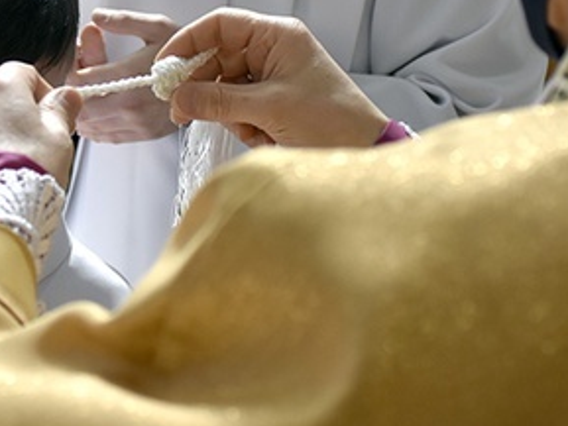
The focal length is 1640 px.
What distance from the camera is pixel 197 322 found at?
36.8 inches

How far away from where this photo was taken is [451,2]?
253cm

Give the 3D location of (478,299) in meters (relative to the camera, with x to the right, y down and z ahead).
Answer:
(0.10, 0.05, 0.88)

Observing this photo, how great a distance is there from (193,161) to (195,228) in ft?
4.17

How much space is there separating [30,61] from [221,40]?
31 cm

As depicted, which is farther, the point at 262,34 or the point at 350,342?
the point at 262,34

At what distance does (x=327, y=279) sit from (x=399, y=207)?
0.06 m

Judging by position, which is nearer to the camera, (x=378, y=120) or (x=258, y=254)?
(x=258, y=254)

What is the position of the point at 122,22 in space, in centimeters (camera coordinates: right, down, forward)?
(-22, -26, 220)

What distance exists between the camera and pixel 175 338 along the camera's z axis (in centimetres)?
94

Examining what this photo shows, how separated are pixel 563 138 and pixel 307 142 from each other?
0.93 meters

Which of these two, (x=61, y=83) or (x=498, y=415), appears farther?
(x=61, y=83)

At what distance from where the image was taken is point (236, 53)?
1911 mm

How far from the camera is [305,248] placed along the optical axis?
902mm

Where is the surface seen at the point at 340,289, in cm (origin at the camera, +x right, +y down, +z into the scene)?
(3, 4, 89)

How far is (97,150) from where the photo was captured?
266 cm

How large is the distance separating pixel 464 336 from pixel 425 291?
32 millimetres

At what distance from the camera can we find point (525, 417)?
0.87m

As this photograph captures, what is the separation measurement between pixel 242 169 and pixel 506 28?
1.69 meters

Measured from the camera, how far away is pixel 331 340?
0.89 meters

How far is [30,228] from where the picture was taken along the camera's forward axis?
1169 mm
